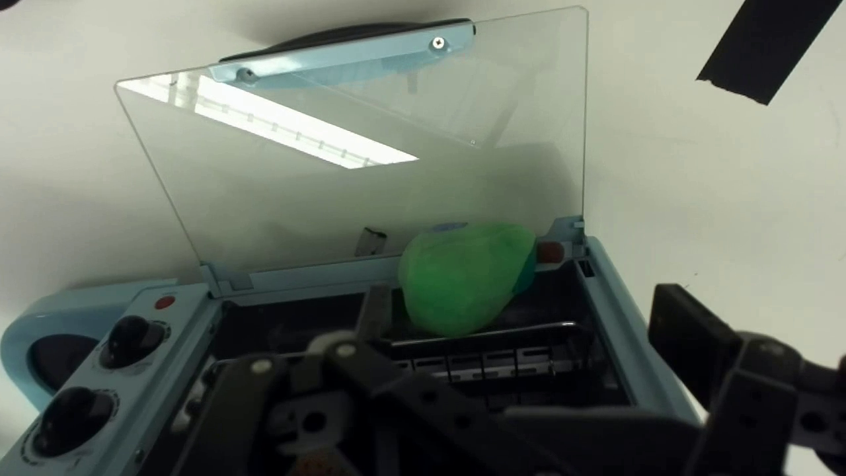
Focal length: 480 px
160 mm of clearance, enough for the green pear plushie near x=462, y=281?
1. Yes
2. No
1. Yes
Estimate the real-world distance between the green pear plushie near x=462, y=281 and the oven door near x=316, y=211.
1. 137 mm
2. 63 mm
3. 93 mm
1. 137 mm
